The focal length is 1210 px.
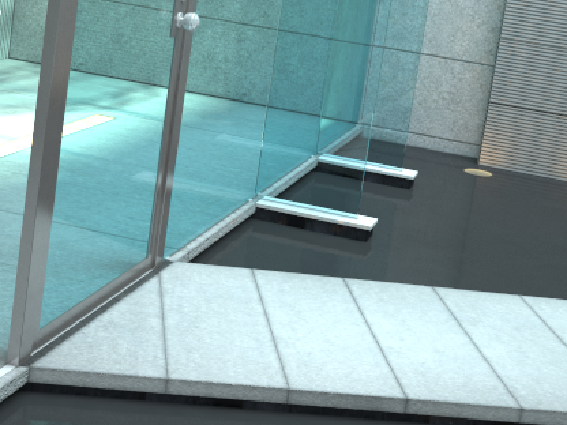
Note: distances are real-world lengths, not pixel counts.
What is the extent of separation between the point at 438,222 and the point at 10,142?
1663mm

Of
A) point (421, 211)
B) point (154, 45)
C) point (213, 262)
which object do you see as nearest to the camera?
point (154, 45)

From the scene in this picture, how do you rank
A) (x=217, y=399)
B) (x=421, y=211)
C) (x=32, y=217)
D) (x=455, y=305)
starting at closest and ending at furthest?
(x=32, y=217), (x=217, y=399), (x=455, y=305), (x=421, y=211)

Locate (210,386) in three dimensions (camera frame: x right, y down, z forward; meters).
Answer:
(-0.16, 0.38, 2.70)

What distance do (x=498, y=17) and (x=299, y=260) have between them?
244 centimetres

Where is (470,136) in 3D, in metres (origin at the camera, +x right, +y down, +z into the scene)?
(0.93, -0.38, 5.98)

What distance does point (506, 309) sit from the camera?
11.5 feet

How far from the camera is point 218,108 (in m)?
3.68

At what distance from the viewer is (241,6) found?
3697 millimetres

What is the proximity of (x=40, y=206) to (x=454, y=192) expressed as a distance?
2.89m

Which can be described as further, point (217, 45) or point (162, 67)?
point (217, 45)

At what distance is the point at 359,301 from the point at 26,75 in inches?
128

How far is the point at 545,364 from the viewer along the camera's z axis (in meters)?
3.11

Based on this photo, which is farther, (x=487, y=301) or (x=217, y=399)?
(x=487, y=301)

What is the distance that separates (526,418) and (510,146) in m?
3.08

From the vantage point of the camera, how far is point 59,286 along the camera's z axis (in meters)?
2.78

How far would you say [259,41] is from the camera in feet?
13.1

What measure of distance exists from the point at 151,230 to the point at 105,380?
0.72m

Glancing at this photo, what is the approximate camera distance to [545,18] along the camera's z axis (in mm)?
5588

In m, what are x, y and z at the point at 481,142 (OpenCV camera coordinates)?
(0.96, -0.34, 5.83)

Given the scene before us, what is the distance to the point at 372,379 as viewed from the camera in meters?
2.85

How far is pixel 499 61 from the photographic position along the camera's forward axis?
5.69m

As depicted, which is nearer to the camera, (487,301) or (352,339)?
(352,339)
